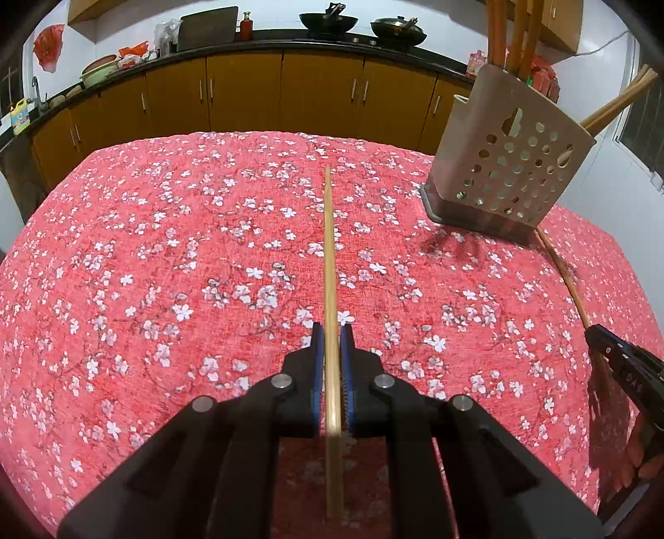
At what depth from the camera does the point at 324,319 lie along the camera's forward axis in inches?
4.72

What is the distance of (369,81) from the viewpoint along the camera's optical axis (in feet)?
3.118

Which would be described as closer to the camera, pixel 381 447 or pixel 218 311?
pixel 381 447

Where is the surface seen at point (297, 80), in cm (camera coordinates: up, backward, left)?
(88.3, -93.3, 15.4)

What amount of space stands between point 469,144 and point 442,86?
4.040 ft

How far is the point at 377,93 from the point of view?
99.8cm

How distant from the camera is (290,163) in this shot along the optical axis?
9.20 inches

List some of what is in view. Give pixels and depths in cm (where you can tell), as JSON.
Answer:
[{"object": "table", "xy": [124, 257], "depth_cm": 13.9}, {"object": "beige perforated utensil holder", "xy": [510, 166], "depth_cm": 15.1}, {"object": "dark counter", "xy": [270, 36]}, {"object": "wooden chopstick", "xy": [329, 257], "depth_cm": 14.6}]

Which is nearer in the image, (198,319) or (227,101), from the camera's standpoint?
(198,319)

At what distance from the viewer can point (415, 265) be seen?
0.168 metres

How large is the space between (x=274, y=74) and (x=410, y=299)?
123.0 cm

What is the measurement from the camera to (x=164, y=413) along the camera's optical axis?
0.088m

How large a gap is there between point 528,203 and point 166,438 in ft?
0.924

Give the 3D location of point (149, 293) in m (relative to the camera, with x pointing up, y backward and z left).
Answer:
(-0.014, -0.126, 0.110)

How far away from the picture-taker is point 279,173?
21.9 cm

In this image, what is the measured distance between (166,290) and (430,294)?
0.163 m

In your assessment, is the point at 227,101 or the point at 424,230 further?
the point at 227,101

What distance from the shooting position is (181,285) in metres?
0.134
